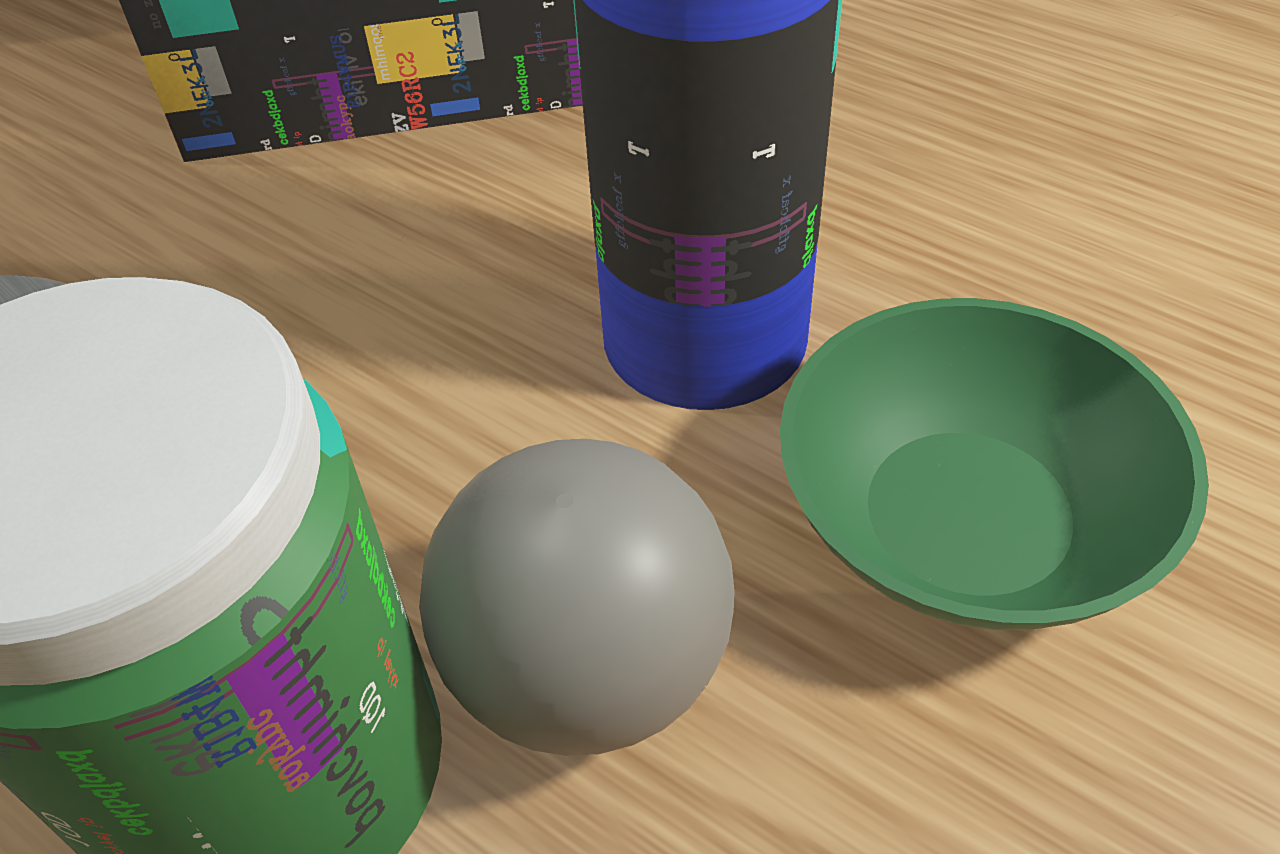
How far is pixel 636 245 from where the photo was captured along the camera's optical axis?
295mm

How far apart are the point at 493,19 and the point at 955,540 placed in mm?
227

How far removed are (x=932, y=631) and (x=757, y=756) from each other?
53 mm

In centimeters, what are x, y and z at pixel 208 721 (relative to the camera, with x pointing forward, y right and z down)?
(18.1, -6.5, 4.4)

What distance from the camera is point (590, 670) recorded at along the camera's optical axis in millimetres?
226

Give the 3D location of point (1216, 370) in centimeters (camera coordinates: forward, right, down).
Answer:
(33.6, 16.1, -1.6)

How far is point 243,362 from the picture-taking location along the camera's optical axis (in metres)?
0.19

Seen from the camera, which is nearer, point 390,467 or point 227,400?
point 227,400

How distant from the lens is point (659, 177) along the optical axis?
0.902 ft

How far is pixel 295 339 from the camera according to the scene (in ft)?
1.17

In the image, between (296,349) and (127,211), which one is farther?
(127,211)

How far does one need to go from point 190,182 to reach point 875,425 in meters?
0.25

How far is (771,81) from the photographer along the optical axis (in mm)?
256

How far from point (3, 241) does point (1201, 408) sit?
1.213ft

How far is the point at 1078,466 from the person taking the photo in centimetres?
30.7

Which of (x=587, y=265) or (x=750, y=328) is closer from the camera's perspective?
(x=750, y=328)

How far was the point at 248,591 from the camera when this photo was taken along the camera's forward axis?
7.00 inches
